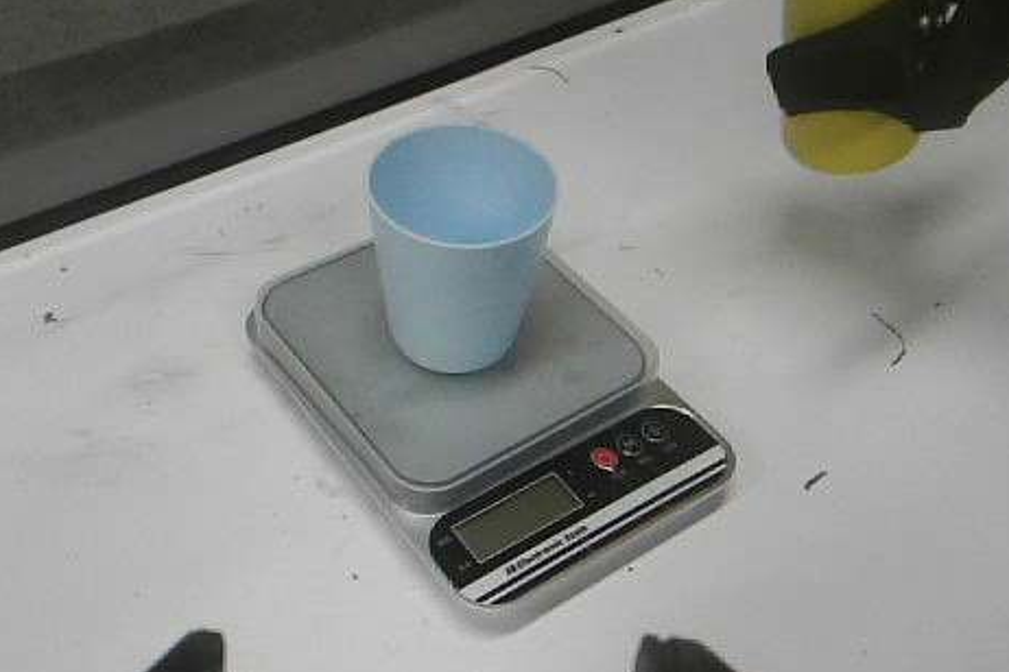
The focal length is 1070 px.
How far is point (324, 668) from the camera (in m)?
0.417
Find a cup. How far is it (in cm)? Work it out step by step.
Location: (464, 195)
Edges: (463, 125), (463, 372)
Apparent span = 372 - 125 = 247 px
Real span ~ 10.1 cm
Distance = focal length * real span / apparent span = 1070 * 10.1 / 247 = 43.8 cm
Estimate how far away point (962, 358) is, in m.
0.540
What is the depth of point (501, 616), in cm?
43.4
